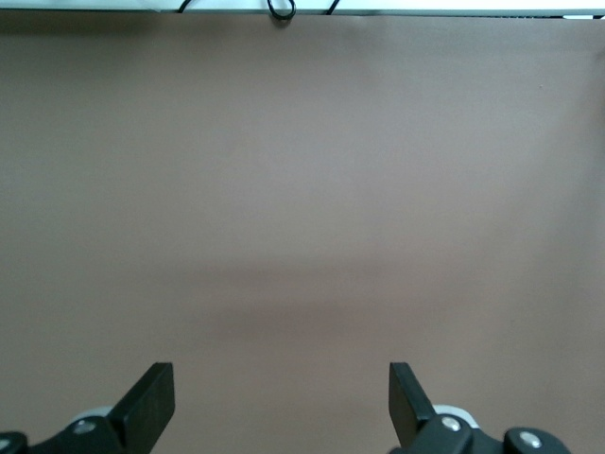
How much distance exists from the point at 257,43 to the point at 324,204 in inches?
10.64

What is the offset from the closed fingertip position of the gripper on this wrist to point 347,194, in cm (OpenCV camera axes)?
(7.6, -12.0, 41.4)

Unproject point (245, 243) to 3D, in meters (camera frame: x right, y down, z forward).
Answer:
(-0.095, 0.020, 0.578)

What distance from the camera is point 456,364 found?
1.959 ft

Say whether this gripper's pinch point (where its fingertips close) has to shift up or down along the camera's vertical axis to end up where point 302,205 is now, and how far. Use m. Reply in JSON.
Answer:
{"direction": "up", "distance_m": 0.102}

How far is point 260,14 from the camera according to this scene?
56.2cm

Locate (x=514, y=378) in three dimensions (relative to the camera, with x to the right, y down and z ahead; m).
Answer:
(0.346, 0.244, 0.601)

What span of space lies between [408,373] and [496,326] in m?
0.54

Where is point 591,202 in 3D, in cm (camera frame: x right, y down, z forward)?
(46.4, -4.6, 58.9)

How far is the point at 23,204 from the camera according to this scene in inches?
22.31

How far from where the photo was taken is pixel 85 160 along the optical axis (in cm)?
56.5

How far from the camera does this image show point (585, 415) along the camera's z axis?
0.61 meters

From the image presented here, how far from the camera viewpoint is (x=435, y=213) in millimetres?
583

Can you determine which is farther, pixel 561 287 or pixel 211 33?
pixel 561 287

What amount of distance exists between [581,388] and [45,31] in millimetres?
1024

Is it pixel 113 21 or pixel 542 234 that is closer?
pixel 113 21

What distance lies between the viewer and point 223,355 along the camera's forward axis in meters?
0.59

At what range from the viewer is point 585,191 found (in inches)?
23.13

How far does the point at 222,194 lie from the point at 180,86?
0.18 meters

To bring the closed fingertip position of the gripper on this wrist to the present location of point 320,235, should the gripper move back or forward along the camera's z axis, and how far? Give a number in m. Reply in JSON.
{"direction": "forward", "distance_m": 0.416}

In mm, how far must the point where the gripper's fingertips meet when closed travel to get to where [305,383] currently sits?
469

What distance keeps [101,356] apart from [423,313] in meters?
0.52

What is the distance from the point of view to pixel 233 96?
0.57m

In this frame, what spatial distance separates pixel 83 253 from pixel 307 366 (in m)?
0.40
